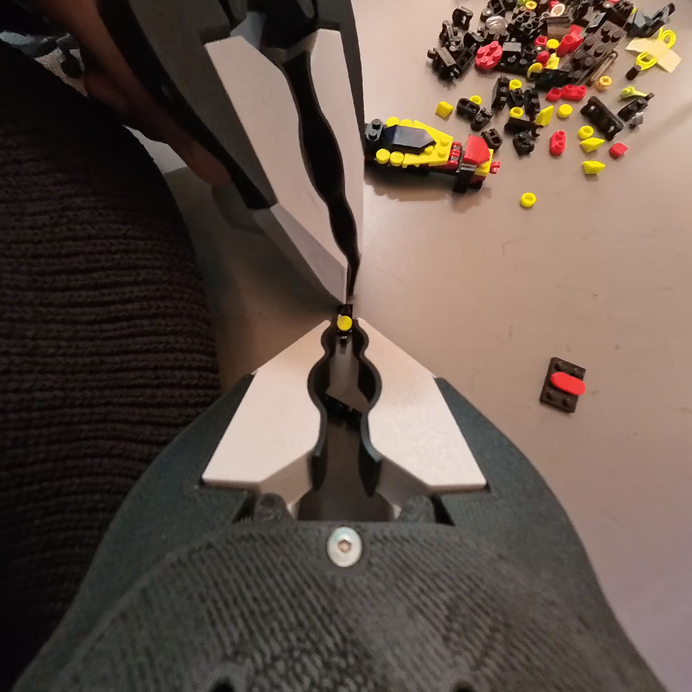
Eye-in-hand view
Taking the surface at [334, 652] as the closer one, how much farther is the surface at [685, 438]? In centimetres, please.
10.4 cm.
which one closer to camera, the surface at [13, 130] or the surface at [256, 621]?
The surface at [256, 621].
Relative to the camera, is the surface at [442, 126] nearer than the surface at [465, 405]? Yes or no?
No.
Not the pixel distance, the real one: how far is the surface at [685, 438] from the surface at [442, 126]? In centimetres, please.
22.0 cm.
